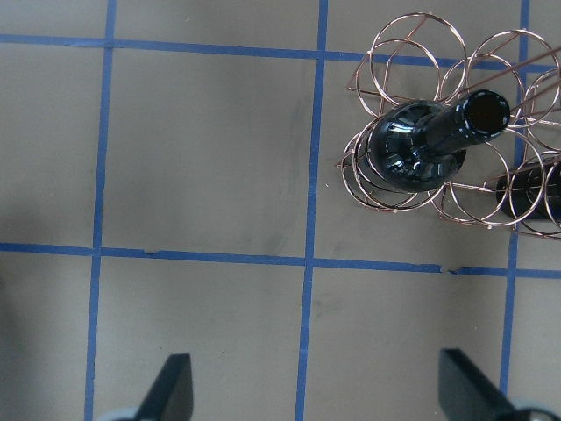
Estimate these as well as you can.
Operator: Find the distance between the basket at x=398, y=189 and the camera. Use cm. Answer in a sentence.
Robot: Looking through the camera, the basket at x=398, y=189 is about 32.4 cm away.
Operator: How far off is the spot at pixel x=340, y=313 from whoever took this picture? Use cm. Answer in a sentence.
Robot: From the lens, the spot at pixel x=340, y=313 is about 47.3 cm away.
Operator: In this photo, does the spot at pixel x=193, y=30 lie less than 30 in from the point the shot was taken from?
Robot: yes
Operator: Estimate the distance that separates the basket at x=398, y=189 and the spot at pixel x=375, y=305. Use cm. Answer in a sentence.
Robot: From the basket at x=398, y=189 to the spot at pixel x=375, y=305 it is 19.8 cm.
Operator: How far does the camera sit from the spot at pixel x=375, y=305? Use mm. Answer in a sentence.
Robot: The range from the camera to the spot at pixel x=375, y=305 is 474 mm.
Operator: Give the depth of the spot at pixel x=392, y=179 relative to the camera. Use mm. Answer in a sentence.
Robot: Relative to the camera, the spot at pixel x=392, y=179 sits at a depth of 313 mm.
